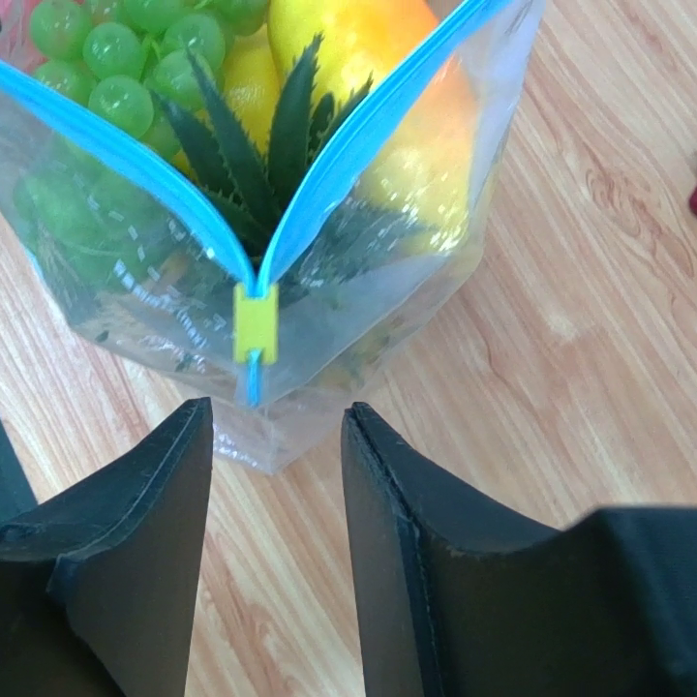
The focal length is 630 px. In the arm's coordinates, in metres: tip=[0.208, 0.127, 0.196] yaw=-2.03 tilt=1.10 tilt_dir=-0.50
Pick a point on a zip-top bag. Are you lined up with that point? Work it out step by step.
Zip-top bag: at (315, 216)
Spot straight below the gripper: (255, 452)
Gap right in the image ≈ 0.006 m
Gap up in the image ≈ 0.034 m
Image right, in the arm's axes = (cos(yaw), sin(yaw)) = (cos(-2.03), sin(-2.03)) = (-0.443, -0.896)
Image up, in the arm's axes = (-sin(yaw), cos(yaw)) = (0.896, -0.443)
Move = gap right × image right + gap up × image up = 0.006 × (-0.443, -0.896) + 0.034 × (0.896, -0.443) = (0.028, -0.020) m
Target = tip + move = (0.208, 0.127) + (0.028, -0.020) = (0.236, 0.107) m
Length of the move = √(0.028² + (-0.020)²) = 0.034 m
Lined up (within 0.02 m)? 0.034 ≥ 0.02, so no
